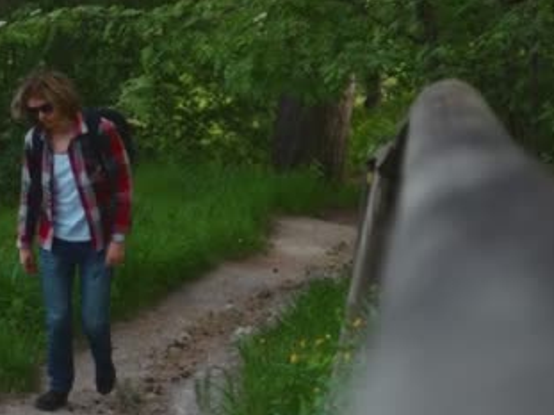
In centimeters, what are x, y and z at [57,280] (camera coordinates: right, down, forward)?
(-105, 35, 838)

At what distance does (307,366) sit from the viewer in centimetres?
671

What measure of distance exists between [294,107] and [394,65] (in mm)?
11652

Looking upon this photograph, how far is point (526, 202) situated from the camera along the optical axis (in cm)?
143

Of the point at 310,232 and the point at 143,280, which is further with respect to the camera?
the point at 310,232

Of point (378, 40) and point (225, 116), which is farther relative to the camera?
point (225, 116)

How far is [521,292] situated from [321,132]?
1969 cm

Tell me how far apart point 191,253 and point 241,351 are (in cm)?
455

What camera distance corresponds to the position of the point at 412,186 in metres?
2.16

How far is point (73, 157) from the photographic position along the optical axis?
8094 millimetres

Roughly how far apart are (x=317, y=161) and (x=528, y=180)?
1908 cm

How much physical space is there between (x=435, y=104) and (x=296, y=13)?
6.08 m

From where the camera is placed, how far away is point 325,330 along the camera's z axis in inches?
347

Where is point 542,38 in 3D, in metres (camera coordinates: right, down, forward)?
(1.24, -0.79, 8.19)

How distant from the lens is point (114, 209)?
8.29 m

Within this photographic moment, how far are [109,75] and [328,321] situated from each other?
9.33 m

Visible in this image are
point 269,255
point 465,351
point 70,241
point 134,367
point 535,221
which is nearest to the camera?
point 465,351

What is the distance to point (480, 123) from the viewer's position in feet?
9.14

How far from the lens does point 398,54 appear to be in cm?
896

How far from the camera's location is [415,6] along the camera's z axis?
915 cm

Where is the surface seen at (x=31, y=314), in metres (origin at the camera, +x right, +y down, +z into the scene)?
(-1.46, 0.63, 10.38)

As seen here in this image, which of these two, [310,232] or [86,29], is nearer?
[86,29]

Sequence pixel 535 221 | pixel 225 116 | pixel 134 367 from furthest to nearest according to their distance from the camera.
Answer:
1. pixel 225 116
2. pixel 134 367
3. pixel 535 221
